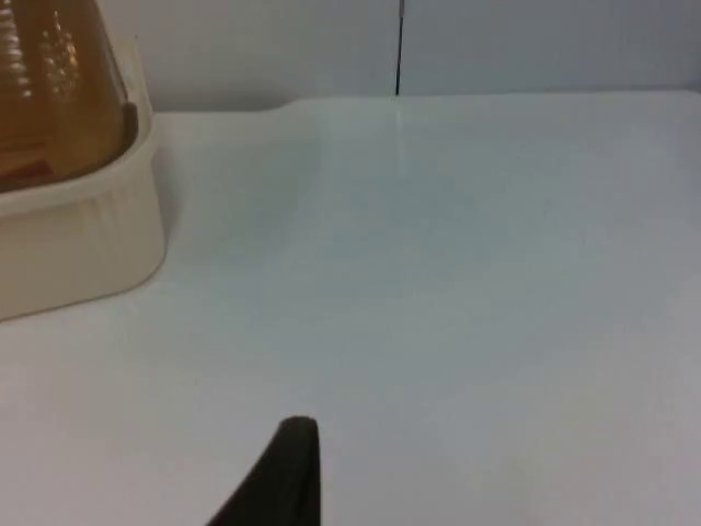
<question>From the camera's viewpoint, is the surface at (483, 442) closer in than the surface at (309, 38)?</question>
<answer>Yes.</answer>
